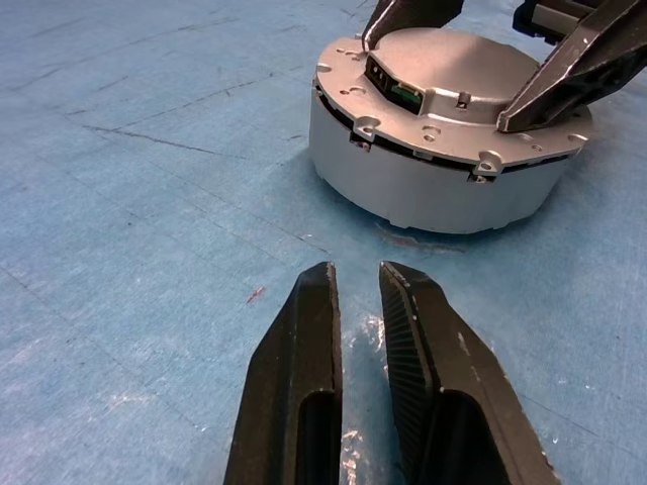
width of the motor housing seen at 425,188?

8.8 cm.

